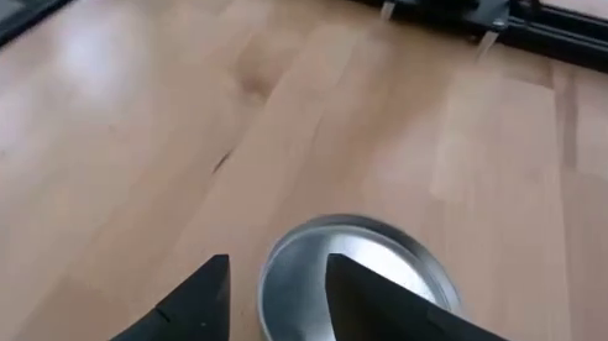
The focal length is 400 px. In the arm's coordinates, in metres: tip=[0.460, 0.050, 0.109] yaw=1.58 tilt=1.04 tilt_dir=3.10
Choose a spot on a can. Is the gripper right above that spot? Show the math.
Can: at (304, 300)
Spot straight below the gripper: (272, 315)
Offset right in the picture ≈ 0.011 m
Offset up in the picture ≈ 0.005 m
Picture right, in the arm's axes = (cos(yaw), sin(yaw)) = (cos(1.58), sin(1.58)) = (-0.009, 1.000)
Picture up, in the arm's axes = (-sin(yaw), cos(yaw)) = (-1.000, -0.009)
Move = offset right · picture right + offset up · picture up = 0.011 · (-0.009, 1.000) + 0.005 · (-1.000, -0.009) = (-0.005, 0.011) m
Target = tip + move = (0.460, 0.050) + (-0.005, 0.011) = (0.455, 0.061) m
Distance to move = √((-0.005)² + 0.011²) = 0.012 m
Lined up (within 0.02 m)? 0.012 < 0.02, so yes
